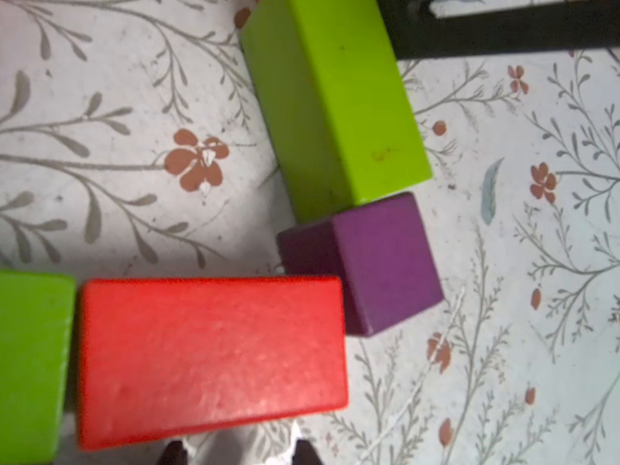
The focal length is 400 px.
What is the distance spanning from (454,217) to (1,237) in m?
0.15

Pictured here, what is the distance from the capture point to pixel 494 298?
17.4 centimetres

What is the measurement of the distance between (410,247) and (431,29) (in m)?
0.06

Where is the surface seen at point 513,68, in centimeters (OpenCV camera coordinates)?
(9.1, -7.2, 20.8)

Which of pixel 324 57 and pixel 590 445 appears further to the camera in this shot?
pixel 590 445

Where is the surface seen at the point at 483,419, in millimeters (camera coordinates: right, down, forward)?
(60, 63, 159)

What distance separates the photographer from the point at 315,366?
3.59 inches

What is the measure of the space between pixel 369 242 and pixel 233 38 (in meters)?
0.07

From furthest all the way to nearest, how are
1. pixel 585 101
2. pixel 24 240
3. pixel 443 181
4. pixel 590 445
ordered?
pixel 585 101 > pixel 590 445 > pixel 443 181 > pixel 24 240

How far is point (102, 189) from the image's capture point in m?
0.10

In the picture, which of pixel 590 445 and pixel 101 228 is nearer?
pixel 101 228

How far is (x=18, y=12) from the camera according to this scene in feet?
0.30

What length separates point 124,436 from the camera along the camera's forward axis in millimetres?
67

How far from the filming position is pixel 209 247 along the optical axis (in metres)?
0.11

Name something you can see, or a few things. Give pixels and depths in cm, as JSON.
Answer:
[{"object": "red brick", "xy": [211, 359], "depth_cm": 7.8}]

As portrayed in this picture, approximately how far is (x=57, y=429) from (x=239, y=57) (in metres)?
0.11

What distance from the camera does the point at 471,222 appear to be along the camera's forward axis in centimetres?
17.4

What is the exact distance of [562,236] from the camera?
20.6 cm
